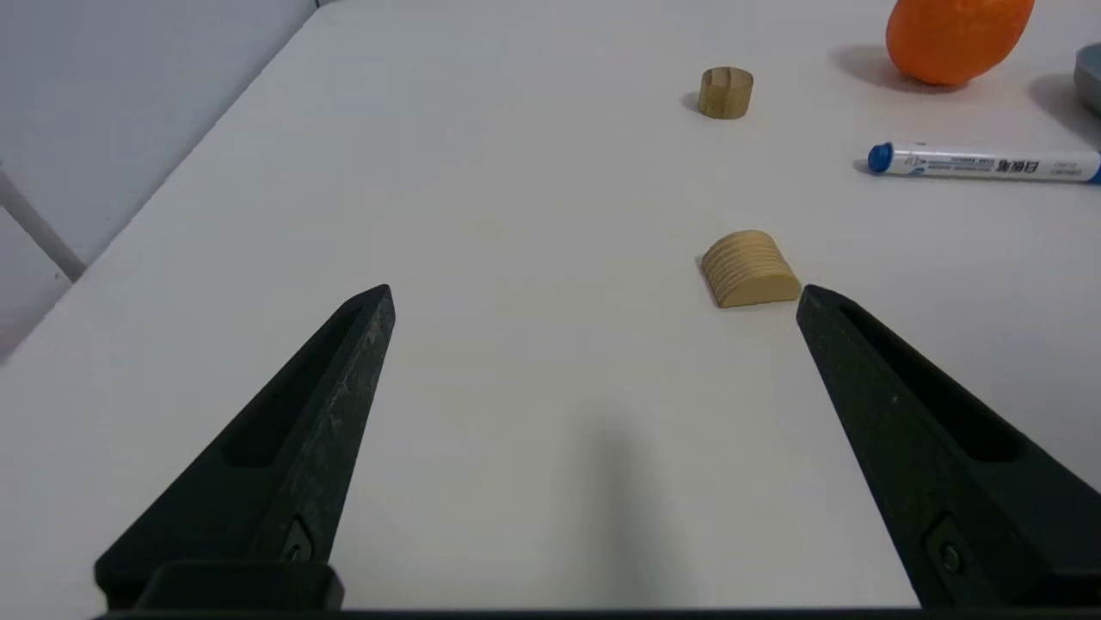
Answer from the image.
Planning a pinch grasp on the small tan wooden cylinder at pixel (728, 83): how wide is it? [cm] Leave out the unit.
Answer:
3.1
